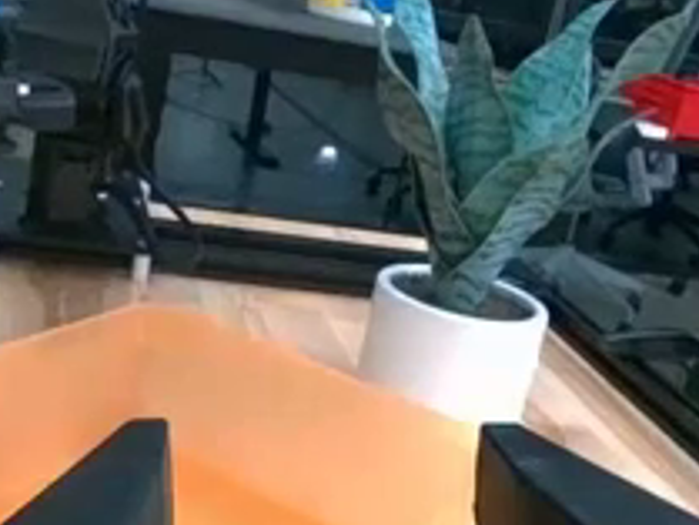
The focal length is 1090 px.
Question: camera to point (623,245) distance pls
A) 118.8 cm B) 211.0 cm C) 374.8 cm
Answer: C) 374.8 cm

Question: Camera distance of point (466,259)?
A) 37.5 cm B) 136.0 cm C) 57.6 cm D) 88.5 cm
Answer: C) 57.6 cm

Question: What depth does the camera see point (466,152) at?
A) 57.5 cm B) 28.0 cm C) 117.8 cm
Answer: A) 57.5 cm

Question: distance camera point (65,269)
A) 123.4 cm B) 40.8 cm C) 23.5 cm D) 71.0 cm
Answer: D) 71.0 cm

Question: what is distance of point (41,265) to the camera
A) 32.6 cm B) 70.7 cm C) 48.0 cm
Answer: B) 70.7 cm

